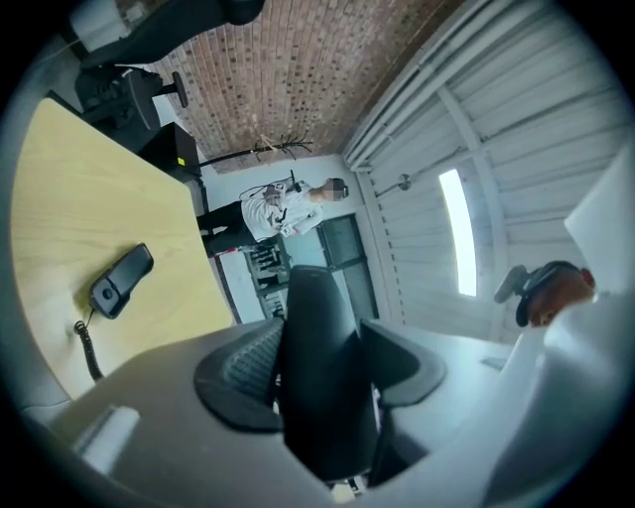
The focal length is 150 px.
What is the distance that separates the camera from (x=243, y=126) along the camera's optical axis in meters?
1.246

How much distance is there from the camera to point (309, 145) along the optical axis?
1.969 m

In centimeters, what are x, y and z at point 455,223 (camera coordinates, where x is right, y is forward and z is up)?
(120.4, 103.3, 21.7)

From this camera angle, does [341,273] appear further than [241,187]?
Yes

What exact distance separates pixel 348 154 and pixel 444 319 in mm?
2919

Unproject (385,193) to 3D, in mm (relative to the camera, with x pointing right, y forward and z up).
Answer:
(1084, 2243, 891)

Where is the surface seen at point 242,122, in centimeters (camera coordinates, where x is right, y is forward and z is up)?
(-80.3, 118.5, 132.5)

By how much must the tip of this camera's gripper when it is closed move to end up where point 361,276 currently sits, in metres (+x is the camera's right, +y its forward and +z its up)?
(0.844, 2.784, -0.507)

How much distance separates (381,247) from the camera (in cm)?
249.8

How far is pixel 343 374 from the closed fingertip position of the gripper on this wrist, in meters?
0.045

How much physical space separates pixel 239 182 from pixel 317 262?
188.6 centimetres

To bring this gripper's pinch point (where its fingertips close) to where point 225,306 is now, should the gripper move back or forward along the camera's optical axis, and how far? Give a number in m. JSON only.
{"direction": "forward", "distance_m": 0.475}

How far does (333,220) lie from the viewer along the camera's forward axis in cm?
272.5

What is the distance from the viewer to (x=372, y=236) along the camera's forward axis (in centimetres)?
252.4

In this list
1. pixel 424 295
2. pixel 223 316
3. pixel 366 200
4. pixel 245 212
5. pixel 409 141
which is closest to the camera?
pixel 223 316

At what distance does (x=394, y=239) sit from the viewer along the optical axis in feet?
7.673

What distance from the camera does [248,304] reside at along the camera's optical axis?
90.33 inches

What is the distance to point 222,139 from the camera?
130.1cm

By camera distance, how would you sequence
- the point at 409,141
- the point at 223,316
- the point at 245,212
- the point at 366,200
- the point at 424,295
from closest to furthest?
the point at 223,316 < the point at 245,212 < the point at 409,141 < the point at 424,295 < the point at 366,200

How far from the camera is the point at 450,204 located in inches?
40.66

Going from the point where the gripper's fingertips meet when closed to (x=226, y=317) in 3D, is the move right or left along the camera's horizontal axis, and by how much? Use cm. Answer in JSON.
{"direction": "left", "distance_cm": 41.1}

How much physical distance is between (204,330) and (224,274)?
6.945ft

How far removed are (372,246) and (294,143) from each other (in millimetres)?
2041

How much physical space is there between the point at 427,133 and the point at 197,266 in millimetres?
2317

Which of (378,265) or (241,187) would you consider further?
(378,265)

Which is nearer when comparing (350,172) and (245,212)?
(245,212)

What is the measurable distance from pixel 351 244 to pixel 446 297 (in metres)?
1.809
